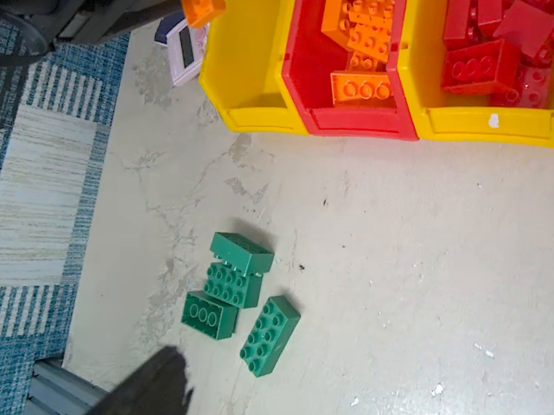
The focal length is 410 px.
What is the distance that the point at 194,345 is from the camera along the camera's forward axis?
21.26 inches

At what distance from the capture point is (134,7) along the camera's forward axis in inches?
9.98

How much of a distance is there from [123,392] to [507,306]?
0.924 ft

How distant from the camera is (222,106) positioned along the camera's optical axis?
1.567 feet

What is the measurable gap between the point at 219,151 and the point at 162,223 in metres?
0.131

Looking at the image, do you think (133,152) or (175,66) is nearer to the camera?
(175,66)

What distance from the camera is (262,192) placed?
49.0 cm

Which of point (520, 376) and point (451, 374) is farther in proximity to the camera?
point (451, 374)

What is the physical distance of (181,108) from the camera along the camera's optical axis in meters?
0.628

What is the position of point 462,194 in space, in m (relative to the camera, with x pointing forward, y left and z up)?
(0.320, -0.154, 0.009)

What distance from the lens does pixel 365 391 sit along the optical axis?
37.2 centimetres

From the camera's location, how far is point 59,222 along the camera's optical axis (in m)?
0.799

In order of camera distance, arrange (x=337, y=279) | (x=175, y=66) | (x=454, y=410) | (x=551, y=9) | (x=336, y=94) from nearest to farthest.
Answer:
(x=551, y=9) < (x=454, y=410) < (x=336, y=94) < (x=337, y=279) < (x=175, y=66)

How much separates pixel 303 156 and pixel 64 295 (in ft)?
1.772

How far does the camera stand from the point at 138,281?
0.639 metres

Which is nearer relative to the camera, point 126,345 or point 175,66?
point 175,66

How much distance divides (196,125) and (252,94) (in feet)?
0.410

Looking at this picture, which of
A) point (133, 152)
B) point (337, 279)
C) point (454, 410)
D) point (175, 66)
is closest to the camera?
point (454, 410)

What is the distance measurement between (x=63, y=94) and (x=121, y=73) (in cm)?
10.4

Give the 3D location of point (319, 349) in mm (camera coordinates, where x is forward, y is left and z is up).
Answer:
(413, -45, -123)

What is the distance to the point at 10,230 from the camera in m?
0.756

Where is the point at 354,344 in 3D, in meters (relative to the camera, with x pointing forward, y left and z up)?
(0.385, -0.073, -0.113)

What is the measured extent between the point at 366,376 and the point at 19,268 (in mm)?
605
